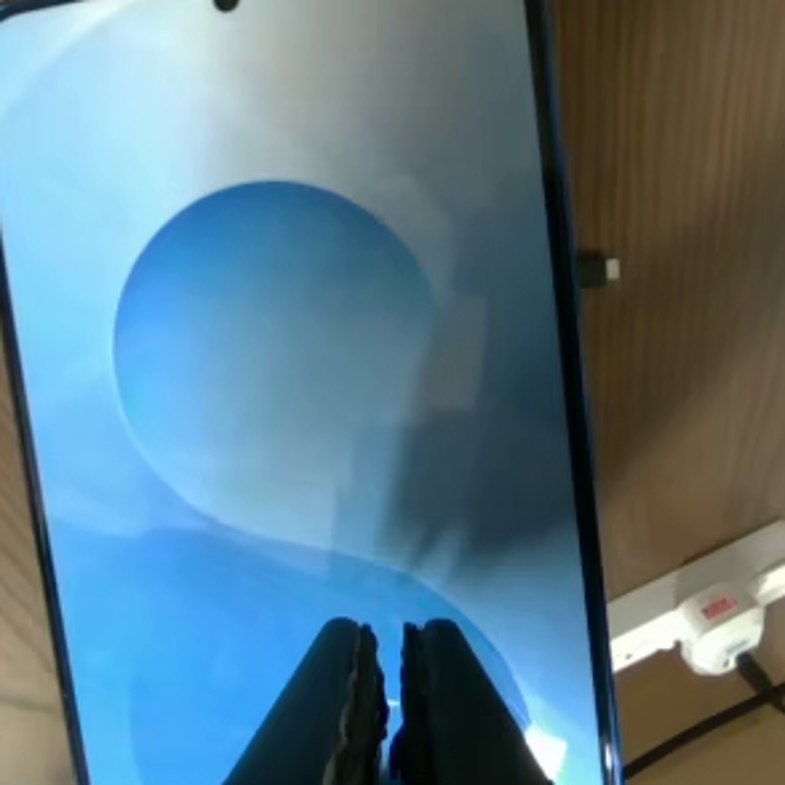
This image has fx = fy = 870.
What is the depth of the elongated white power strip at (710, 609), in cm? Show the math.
Real size ≈ 6.6 cm
Edges: (687, 563), (736, 661)
Apparent size = √((736 − 687)² + (661 − 563)²) = 110 px
Depth = focal length × real size / apparent size = 870 × 6.6 / 110 = 52.2 cm
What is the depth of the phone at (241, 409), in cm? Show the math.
Real size ≈ 7.2 cm
Edges: (22, 435), (579, 371)
Apparent size = √((579 − 22)² + (435 − 371)²) = 561 px
Depth = focal length × real size / apparent size = 870 × 7.2 / 561 = 11.2 cm
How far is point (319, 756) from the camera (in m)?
0.066
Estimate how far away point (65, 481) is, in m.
0.114
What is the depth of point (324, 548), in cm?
11.1
